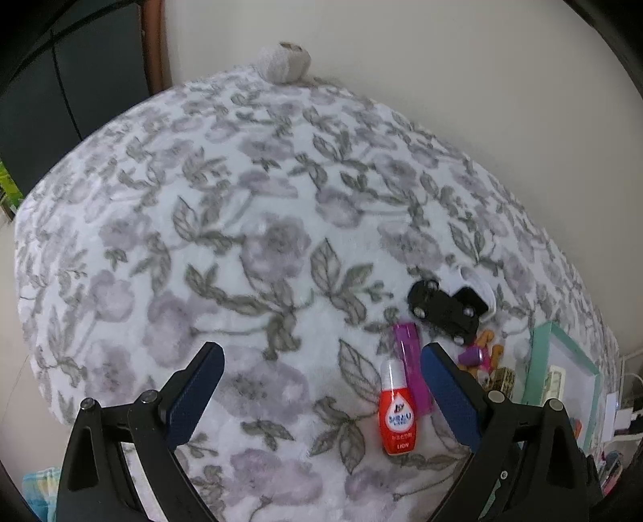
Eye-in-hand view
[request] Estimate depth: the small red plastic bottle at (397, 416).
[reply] 15.1cm
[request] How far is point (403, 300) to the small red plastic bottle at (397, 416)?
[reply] 10.3cm
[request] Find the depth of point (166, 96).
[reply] 33.7cm
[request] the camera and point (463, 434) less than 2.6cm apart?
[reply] no
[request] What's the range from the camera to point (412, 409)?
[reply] 15.5cm
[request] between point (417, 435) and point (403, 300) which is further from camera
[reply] point (403, 300)
